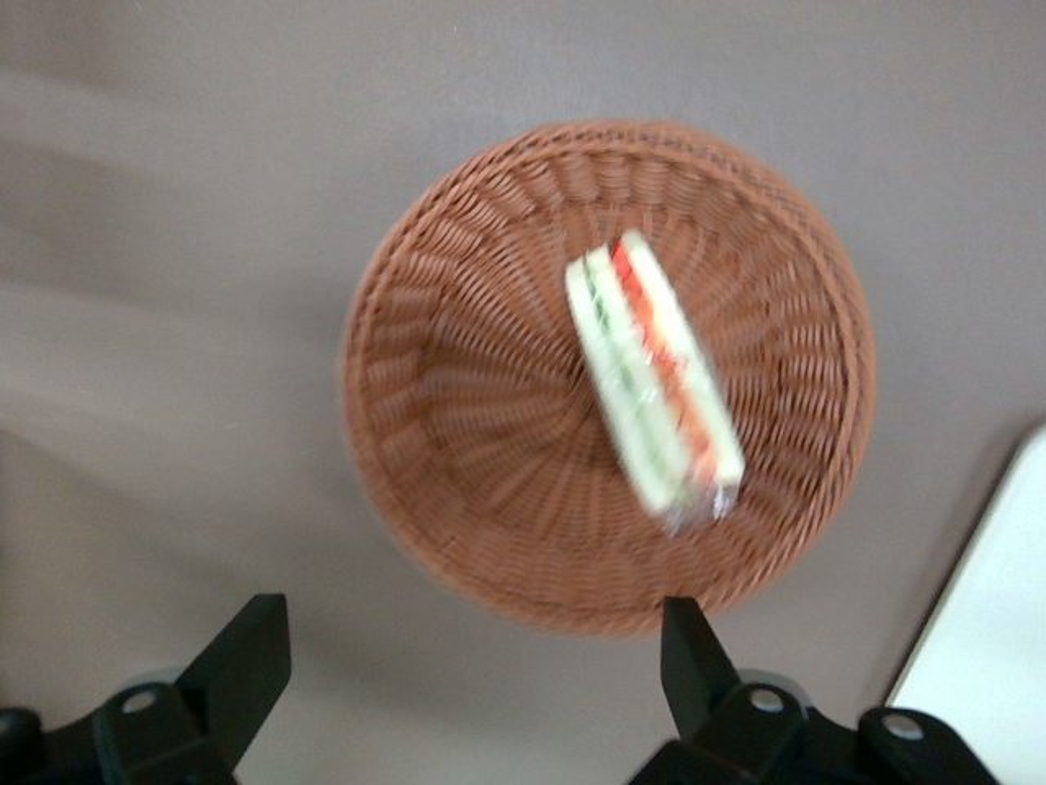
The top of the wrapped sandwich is 131mm above the table.
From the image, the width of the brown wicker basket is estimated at 287mm.
